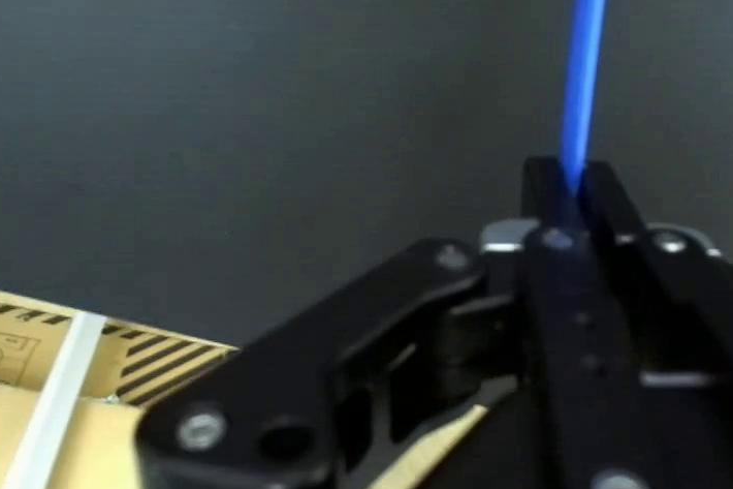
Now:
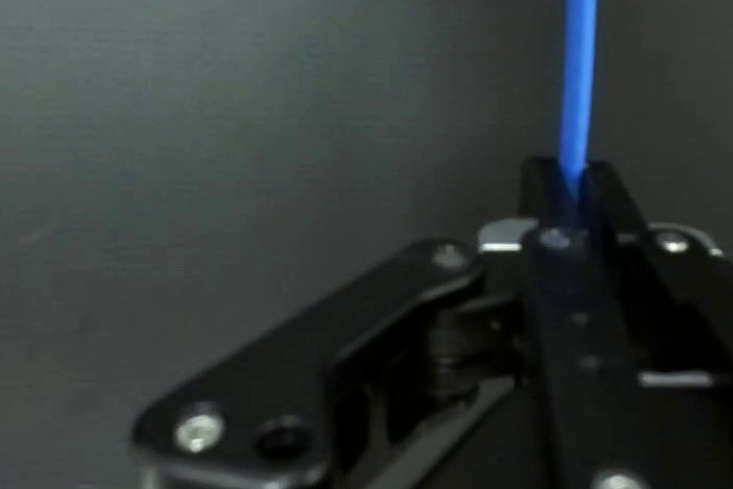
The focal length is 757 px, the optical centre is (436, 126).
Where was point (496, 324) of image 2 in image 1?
on the gripper
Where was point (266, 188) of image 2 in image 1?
[104, 18]
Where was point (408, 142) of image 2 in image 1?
[225, 3]
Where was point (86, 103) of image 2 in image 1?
out of view
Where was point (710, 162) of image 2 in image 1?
[452, 64]
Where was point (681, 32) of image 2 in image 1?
out of view
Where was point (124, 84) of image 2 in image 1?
out of view
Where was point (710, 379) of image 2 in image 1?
on the gripper
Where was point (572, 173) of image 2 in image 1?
on the gripper
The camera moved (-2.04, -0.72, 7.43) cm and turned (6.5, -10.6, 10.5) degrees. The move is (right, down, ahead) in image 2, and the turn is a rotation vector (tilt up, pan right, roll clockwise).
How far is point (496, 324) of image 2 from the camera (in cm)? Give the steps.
In image 1: it moves with the camera, so can't triangulate
Estimated depth ≈ 12.3 cm
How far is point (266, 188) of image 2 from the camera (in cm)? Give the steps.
In image 1: (104, 18)
Lens distortion: small
With the camera's turn undone = (104, 18) rotated by (-6.5, 10.6, -10.5) degrees = (255, 154)
Disparity in y = 154 − 188 = -34 px
Pixels from centre = 154 − 126 = 28 px
Depth = (focal length × move down − pixels from centre × move ahead) / disparity = (757 × (-0.72) − 28 × 7.43) / (-34) = (-545.04 − 208.04) / (-34) = -753.08 / (-34) = 22.1 cm
